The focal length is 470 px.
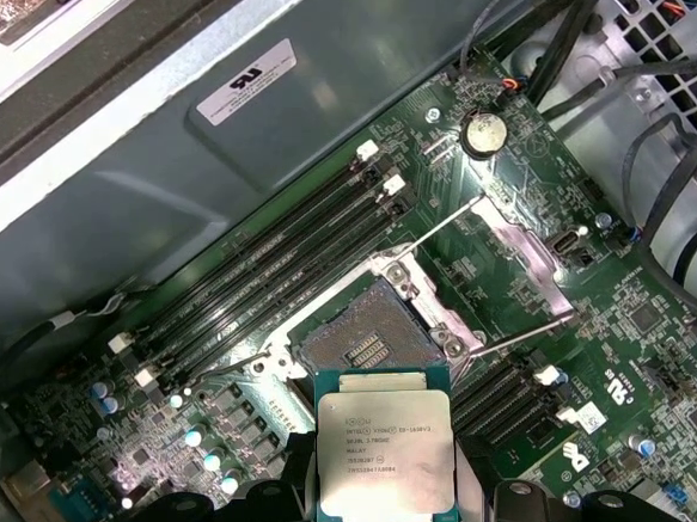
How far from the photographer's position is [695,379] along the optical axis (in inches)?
9.12

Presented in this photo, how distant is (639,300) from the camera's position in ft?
0.766

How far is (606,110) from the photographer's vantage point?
250mm

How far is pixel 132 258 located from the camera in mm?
195

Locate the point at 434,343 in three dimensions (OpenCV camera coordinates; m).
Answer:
(0.042, 0.041, 0.231)

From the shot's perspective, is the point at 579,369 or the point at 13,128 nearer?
the point at 13,128

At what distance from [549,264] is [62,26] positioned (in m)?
0.297

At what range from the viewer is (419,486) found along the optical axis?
0.145m

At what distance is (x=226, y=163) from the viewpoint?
17.0 centimetres

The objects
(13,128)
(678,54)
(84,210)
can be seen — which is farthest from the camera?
(678,54)

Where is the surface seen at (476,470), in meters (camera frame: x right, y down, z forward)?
(0.032, 0.053, 0.117)

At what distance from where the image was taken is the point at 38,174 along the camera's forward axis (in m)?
0.091

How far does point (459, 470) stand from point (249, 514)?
6.5 centimetres

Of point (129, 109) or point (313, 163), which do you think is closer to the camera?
point (129, 109)

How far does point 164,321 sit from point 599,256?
0.221m

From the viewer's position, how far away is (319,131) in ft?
0.683

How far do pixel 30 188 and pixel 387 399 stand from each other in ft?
0.363

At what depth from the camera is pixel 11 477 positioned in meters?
0.213

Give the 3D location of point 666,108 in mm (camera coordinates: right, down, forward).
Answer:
(168, -81, 245)

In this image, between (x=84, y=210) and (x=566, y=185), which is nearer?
(x=84, y=210)

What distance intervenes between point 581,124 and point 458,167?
0.249ft

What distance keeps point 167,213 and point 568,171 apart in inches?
7.48

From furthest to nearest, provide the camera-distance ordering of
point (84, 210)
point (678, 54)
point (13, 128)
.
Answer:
1. point (678, 54)
2. point (84, 210)
3. point (13, 128)
